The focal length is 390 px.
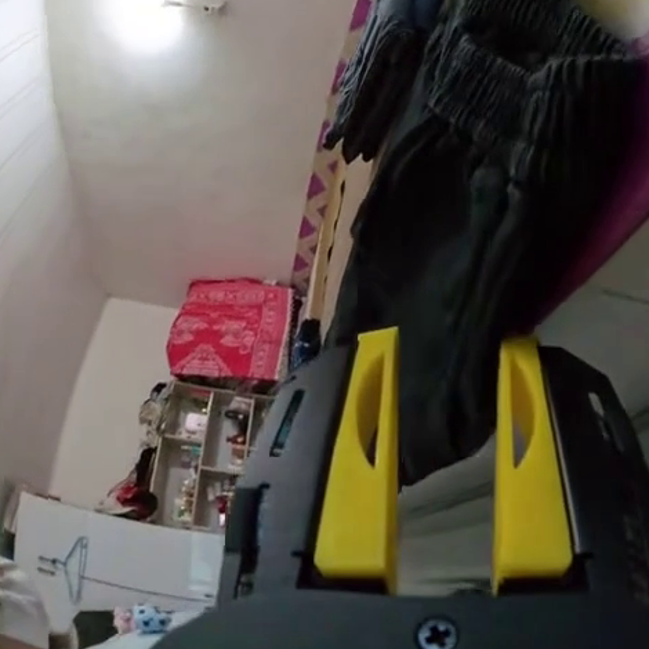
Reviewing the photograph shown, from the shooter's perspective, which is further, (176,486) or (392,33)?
(176,486)

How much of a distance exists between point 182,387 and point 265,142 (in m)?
2.287

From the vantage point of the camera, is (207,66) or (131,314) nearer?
(207,66)

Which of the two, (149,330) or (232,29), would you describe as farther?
(149,330)

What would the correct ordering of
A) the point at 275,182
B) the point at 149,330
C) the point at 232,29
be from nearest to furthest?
the point at 232,29 < the point at 275,182 < the point at 149,330

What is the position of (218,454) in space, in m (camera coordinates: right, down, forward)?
(-1.016, 1.163, 3.540)

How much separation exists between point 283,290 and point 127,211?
160.3cm

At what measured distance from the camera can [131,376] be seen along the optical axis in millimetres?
3887

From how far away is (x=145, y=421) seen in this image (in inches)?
138.10

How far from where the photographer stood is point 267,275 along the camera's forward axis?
3804 mm

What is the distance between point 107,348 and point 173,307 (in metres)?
0.851

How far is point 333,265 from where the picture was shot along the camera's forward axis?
1.306m

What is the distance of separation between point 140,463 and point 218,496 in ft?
2.479

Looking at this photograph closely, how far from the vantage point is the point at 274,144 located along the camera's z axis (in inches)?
101.56

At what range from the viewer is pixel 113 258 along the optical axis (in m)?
3.784

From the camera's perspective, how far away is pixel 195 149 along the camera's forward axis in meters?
2.678

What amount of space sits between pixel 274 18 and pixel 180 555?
345.5 centimetres

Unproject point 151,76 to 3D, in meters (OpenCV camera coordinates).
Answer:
(-1.212, -1.528, 2.194)

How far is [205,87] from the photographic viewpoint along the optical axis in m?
2.257

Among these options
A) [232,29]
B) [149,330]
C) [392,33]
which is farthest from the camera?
[149,330]

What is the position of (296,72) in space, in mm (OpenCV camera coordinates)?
(-256, -1473, 2112)

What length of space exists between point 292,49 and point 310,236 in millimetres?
1553

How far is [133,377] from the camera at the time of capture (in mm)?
3879
